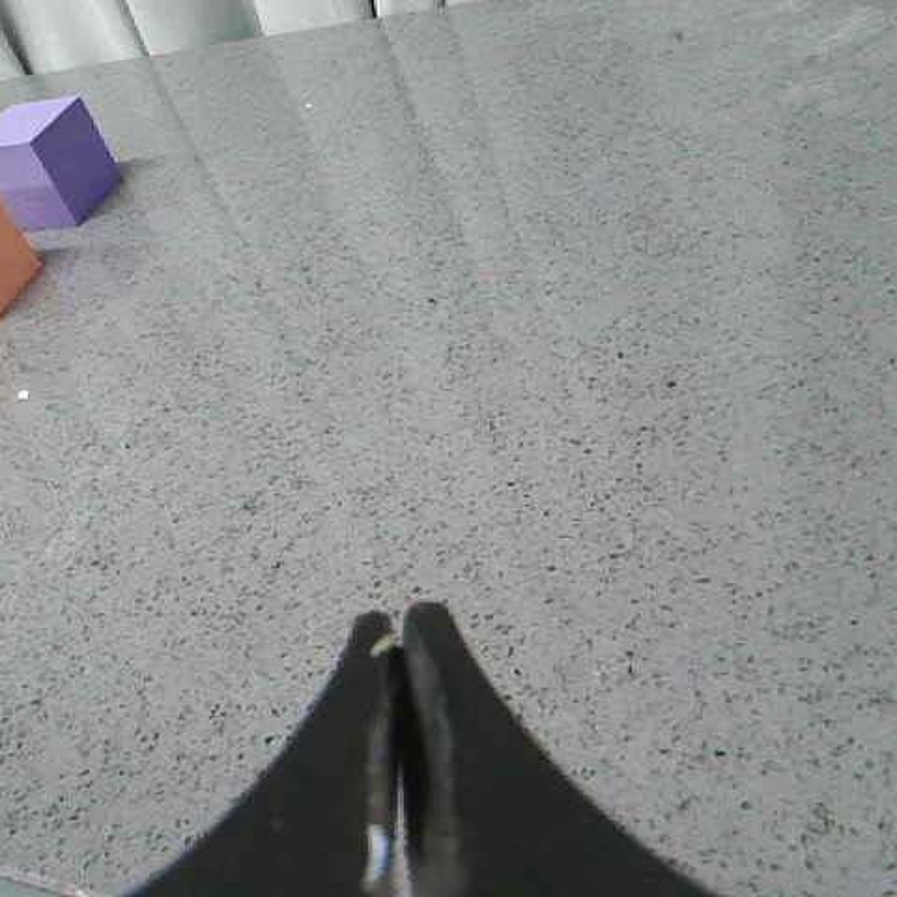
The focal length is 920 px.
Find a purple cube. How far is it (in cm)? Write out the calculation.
Location: (43, 157)
Endpoints: (5, 109), (90, 211)
Apparent span = √((90 − 5)² + (211 − 109)²) = 133 px
True span ≈ 8.4 cm
Distance from the camera = focal length × true span ÷ apparent span = 920 × 8.4 ÷ 133 = 58.1 cm
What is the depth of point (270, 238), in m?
0.515
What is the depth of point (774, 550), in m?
0.284
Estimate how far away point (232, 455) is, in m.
0.388
